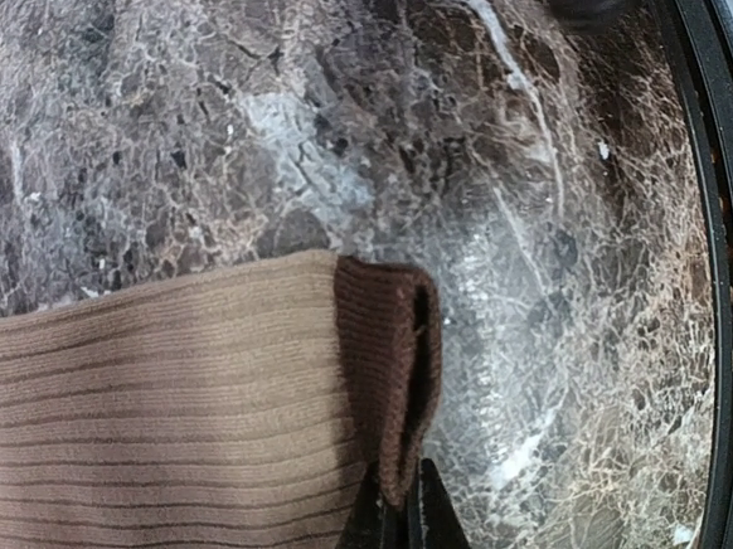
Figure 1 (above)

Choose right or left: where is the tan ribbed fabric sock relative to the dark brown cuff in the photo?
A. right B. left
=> B.
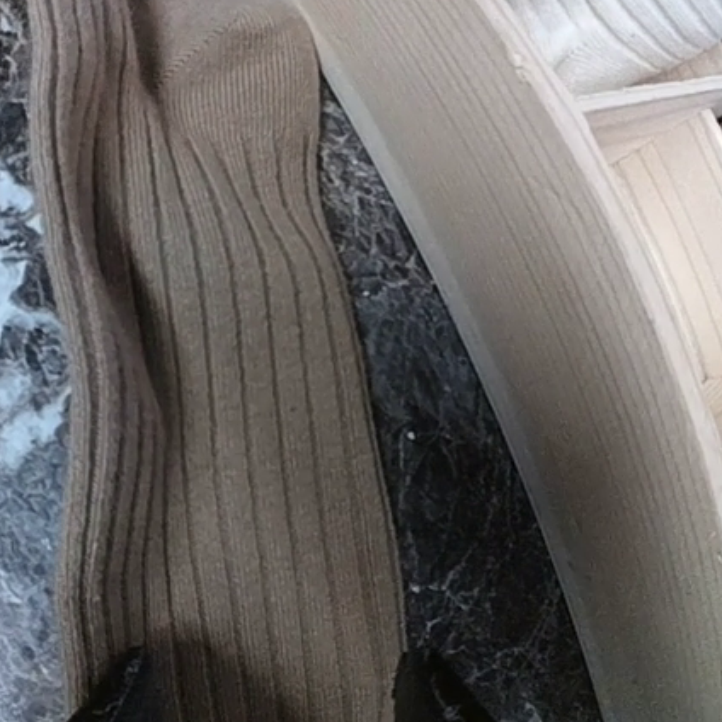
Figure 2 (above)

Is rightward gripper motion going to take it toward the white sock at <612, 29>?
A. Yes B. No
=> A.
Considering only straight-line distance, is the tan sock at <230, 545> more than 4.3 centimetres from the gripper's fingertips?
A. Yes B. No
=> B.
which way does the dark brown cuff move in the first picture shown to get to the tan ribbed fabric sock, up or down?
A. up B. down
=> B.
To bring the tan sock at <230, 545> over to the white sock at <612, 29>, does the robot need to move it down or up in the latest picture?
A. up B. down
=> A.
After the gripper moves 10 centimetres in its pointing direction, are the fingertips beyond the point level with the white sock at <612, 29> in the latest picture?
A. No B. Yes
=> B.
